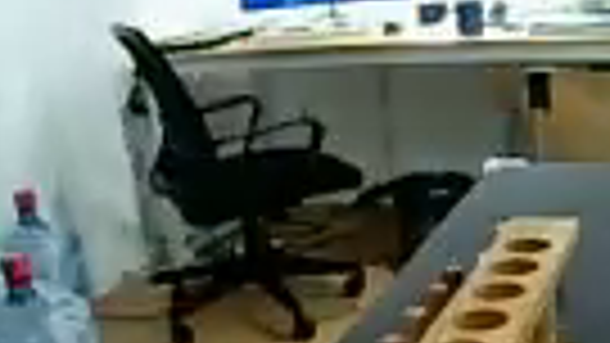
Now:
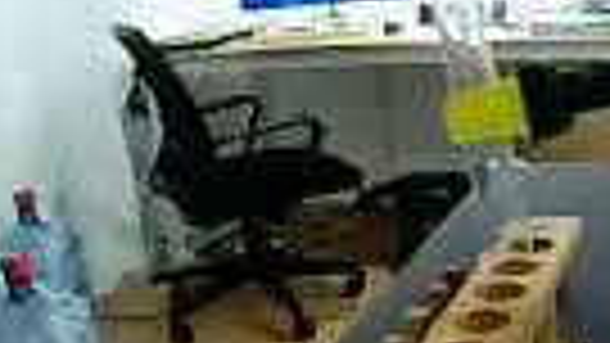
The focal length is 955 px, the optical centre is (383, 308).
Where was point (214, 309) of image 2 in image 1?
[214, 309]
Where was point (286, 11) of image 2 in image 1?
[286, 11]
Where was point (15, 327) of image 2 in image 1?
[15, 326]
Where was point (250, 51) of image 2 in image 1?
[250, 51]
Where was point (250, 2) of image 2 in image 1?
[250, 2]
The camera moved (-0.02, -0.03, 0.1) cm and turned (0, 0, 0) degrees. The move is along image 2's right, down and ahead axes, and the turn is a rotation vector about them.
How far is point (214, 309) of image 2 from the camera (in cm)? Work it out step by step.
Match in image 1: (214, 309)
Lens distortion: small
With the camera's turn undone = (214, 309) rotated by (0, 0, 0) degrees = (214, 309)
Parallax in x = 214 − 214 = 0 px, too small to triangulate
Estimated depth ≈ 276.0 cm
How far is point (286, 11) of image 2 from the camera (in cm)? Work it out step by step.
Match in image 1: (286, 11)
Lens distortion: too large to triangulate
Estimated depth ≈ 309.0 cm
